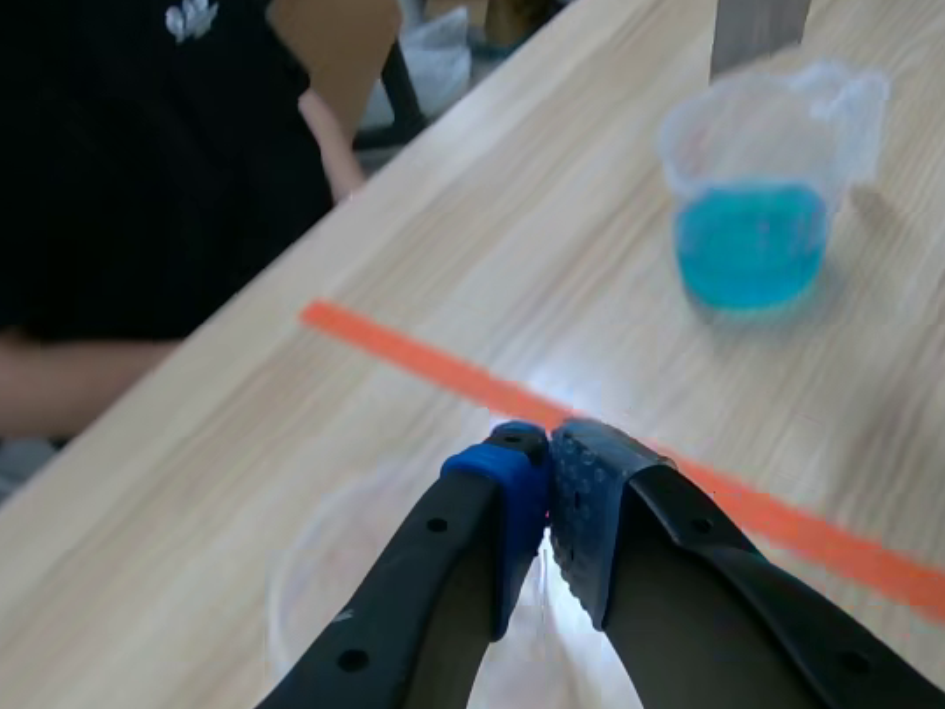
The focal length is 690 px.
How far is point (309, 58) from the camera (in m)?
1.225
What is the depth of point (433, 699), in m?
0.076
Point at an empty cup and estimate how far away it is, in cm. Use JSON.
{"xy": [321, 565], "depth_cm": 24.9}
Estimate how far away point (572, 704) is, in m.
0.270
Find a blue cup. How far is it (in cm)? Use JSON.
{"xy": [753, 227], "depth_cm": 31.9}
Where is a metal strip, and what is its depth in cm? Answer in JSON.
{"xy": [756, 21], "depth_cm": 26.6}
